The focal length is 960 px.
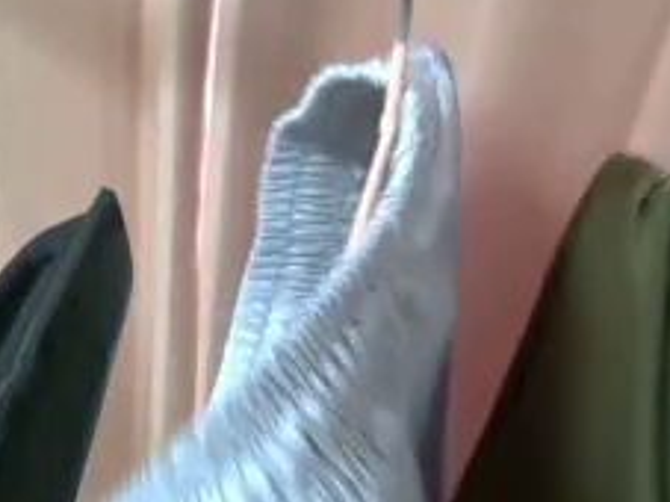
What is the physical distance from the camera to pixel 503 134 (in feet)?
1.905

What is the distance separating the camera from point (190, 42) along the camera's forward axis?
2.081ft

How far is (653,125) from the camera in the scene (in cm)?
53.2

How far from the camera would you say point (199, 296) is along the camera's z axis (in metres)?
0.783

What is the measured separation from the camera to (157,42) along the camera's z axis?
0.646 metres

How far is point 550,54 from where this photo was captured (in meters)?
0.539

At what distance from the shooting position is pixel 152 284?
0.802 m

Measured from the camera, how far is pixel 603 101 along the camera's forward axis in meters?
0.539
